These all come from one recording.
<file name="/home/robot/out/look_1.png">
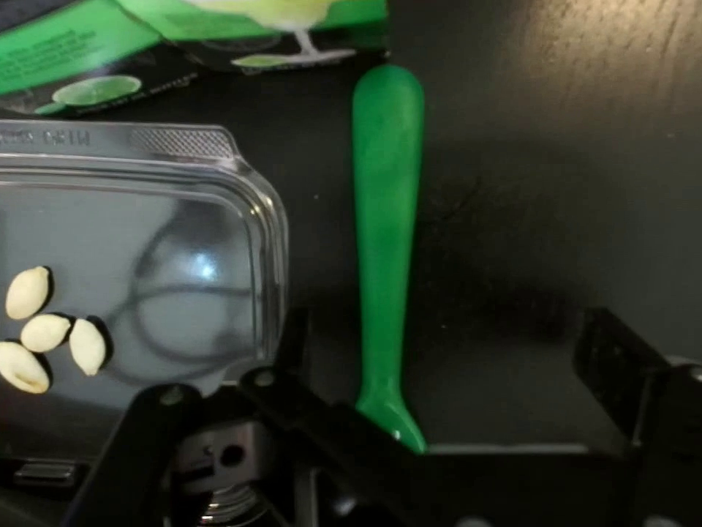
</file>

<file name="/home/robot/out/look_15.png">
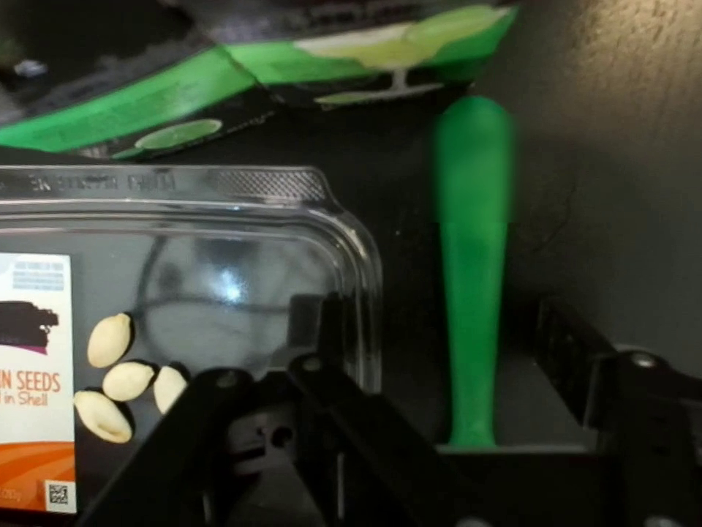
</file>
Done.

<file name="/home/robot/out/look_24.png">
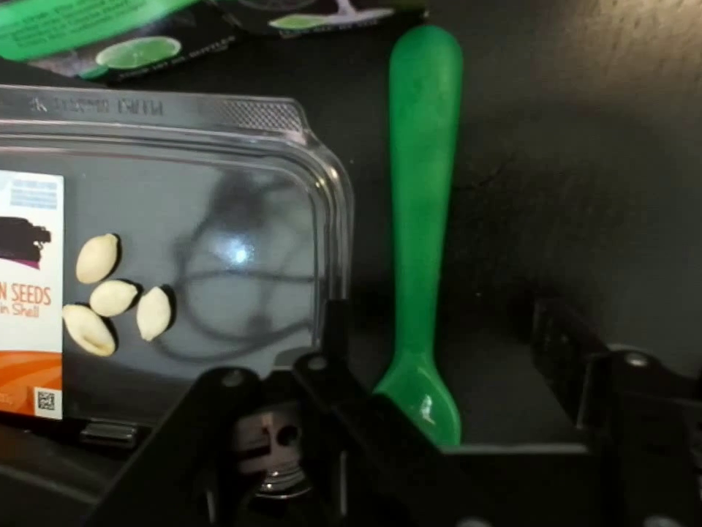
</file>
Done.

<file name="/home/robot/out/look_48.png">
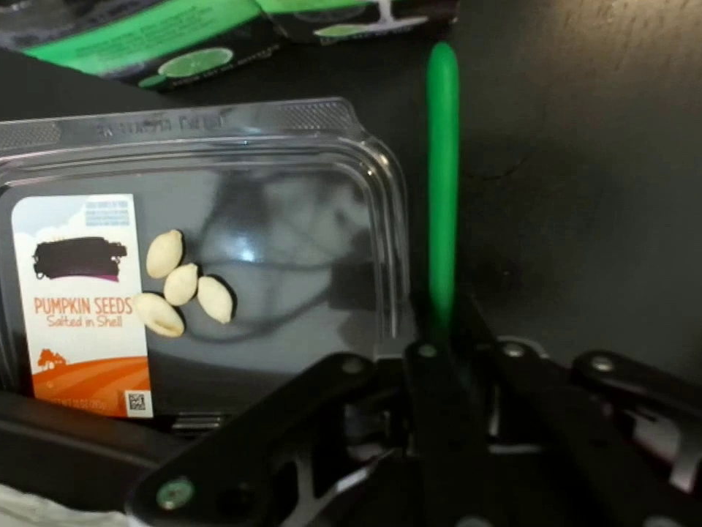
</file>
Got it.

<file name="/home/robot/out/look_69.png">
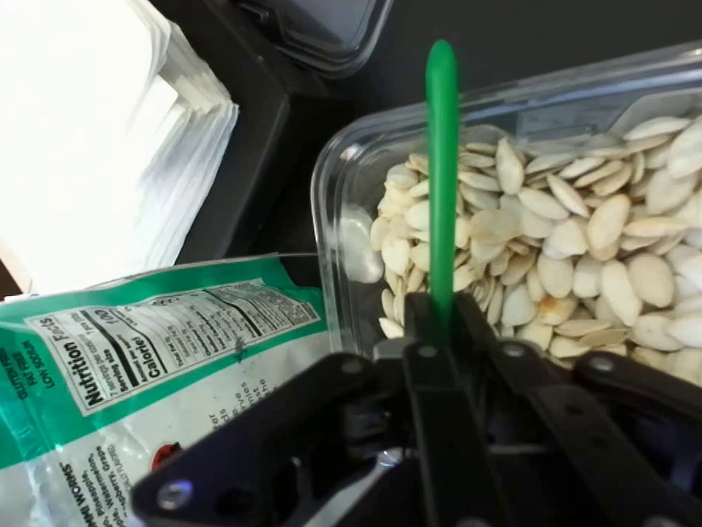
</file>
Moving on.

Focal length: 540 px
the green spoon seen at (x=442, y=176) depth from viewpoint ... 147 millimetres.
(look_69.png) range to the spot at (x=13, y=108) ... 290 millimetres.
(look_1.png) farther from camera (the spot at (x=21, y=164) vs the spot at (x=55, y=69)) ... The spot at (x=21, y=164).
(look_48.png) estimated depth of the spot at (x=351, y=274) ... 204 millimetres.
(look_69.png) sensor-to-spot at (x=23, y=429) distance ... 167 millimetres.
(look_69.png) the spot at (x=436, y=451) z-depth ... 87 millimetres.
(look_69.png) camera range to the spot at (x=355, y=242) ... 217 millimetres.
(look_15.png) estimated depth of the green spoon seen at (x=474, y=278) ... 164 millimetres.
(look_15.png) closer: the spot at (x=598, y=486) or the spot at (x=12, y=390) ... The spot at (x=598, y=486).
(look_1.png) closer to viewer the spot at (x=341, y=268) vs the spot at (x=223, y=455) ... The spot at (x=223, y=455).
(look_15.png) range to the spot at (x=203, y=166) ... 175 millimetres.
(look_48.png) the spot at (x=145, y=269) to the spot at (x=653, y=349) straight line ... 194 millimetres.
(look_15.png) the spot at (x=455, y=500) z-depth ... 74 millimetres.
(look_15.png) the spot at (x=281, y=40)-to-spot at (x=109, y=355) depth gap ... 78 millimetres.
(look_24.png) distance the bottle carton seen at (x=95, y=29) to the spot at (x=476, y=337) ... 144 millimetres.
